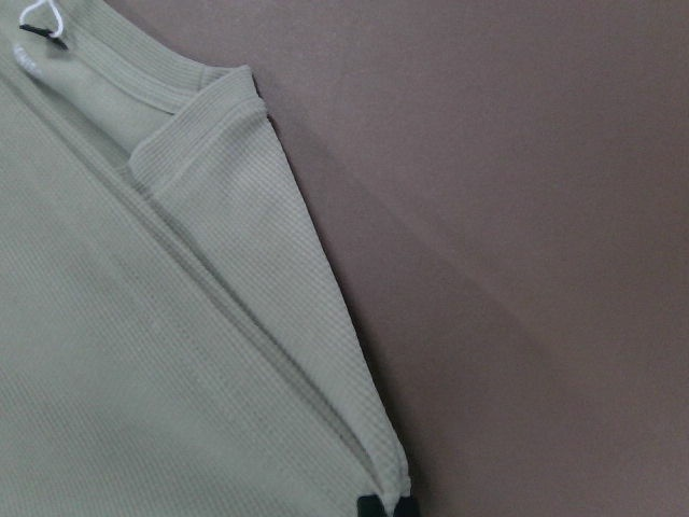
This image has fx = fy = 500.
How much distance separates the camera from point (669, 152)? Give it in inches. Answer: about 7.3 in
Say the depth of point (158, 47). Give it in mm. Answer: about 215 mm
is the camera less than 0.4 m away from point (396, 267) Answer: yes
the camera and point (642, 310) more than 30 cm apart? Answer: no
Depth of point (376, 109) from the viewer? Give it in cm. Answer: about 20.3 cm
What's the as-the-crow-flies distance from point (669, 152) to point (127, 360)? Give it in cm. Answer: about 22.5 cm
